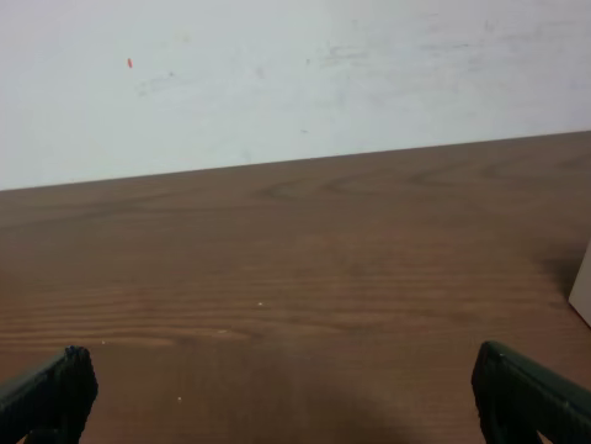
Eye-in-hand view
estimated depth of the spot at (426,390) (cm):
27.0
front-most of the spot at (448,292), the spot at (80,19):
spot at (448,292)
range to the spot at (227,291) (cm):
36.9
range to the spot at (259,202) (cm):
51.0
